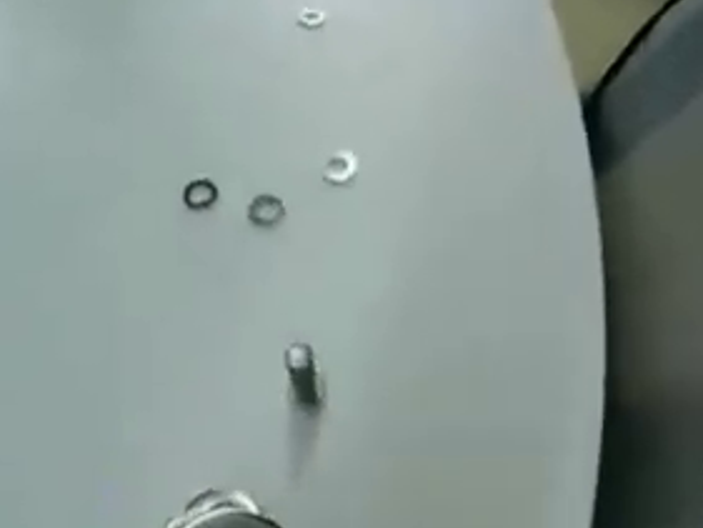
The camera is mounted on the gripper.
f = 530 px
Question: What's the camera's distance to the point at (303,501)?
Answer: Its depth is about 20.8 centimetres.

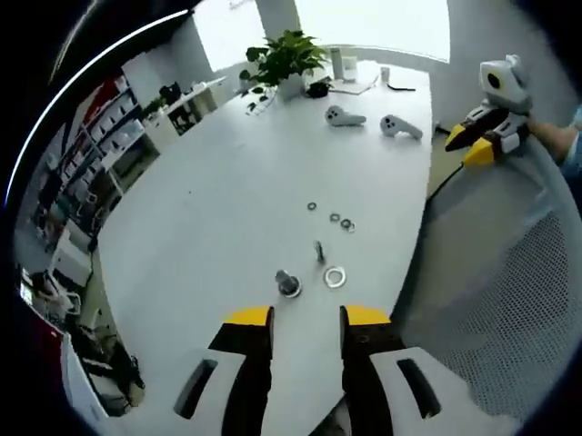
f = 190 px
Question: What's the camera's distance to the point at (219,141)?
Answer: Its depth is about 68.0 centimetres.

